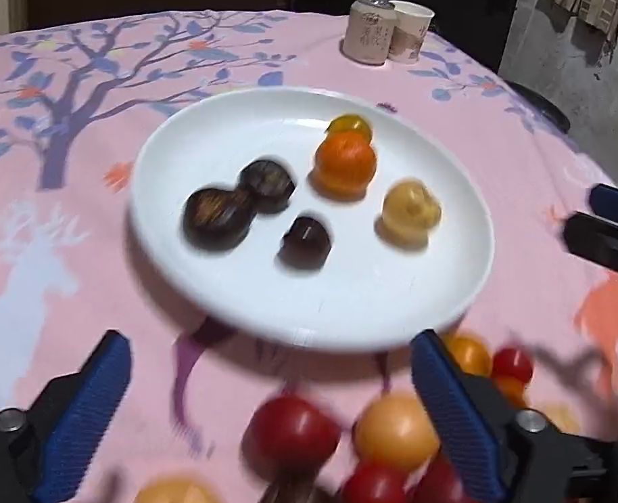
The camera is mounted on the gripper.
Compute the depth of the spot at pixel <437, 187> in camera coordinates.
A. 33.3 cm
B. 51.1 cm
A
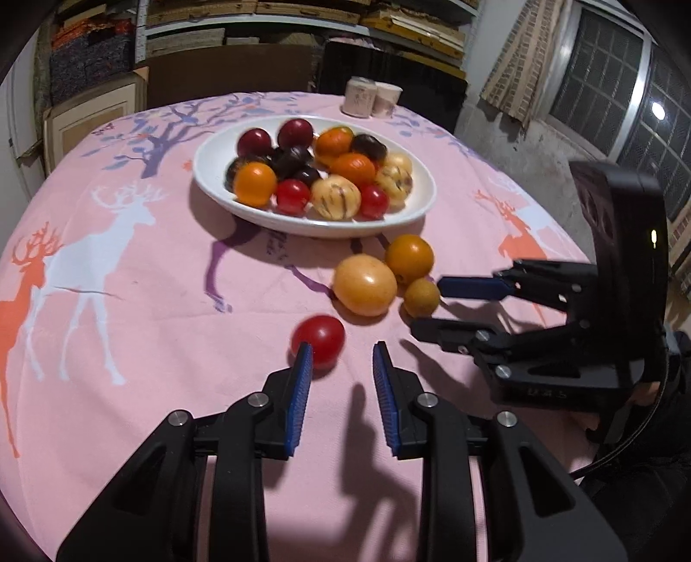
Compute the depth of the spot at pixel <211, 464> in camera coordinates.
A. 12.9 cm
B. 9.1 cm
B
